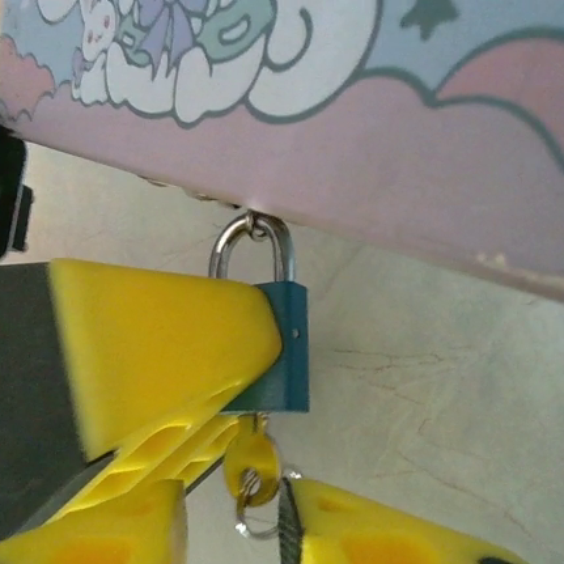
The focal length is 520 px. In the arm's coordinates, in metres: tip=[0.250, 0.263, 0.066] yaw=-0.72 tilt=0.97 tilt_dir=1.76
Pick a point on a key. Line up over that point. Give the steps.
Key: pixel (254, 462)
Spot straight below the gripper: (404, 459)
Error right in the image ≈ -0.008 m
Error up in the image ≈ 0.004 m
Image right, in the arm's axes = (cos(yaw), sin(yaw)) = (cos(-0.72), sin(-0.72)) = (0.752, -0.659)
Image up, in the arm's axes = (-sin(yaw), cos(yaw)) = (0.659, 0.752)
Move = error right · image right + error up · image up = -0.008 · (0.752, -0.659) + 0.004 · (0.659, 0.752) = (-0.003, 0.008) m
Target = tip + move = (0.250, 0.263) + (-0.003, 0.008) = (0.247, 0.271) m
Length of the move = √((-0.003)² + 0.008²) = 0.009 m
Lined up already (within 0.02 m)? 0.009 < 0.02, so yes
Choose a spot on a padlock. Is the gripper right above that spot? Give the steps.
Padlock: pixel (284, 351)
Spot straight below the gripper: (404, 459)
Error right in the image ≈ 0.004 m
Error up in the image ≈ 0.027 m
Image right, in the arm's axes = (cos(yaw), sin(yaw)) = (cos(-0.72), sin(-0.72)) = (0.752, -0.659)
Image up, in the arm's axes = (-sin(yaw), cos(yaw)) = (0.659, 0.752)
Move = error right · image right + error up · image up = 0.004 · (0.752, -0.659) + 0.027 · (0.659, 0.752) = (0.021, 0.018) m
Target = tip + move = (0.250, 0.263) + (0.021, 0.018) = (0.271, 0.281) m
Length of the move = √(0.021² + 0.018²) = 0.028 m
Lined up (within 0.02 m)? 0.028 ≥ 0.02, so no
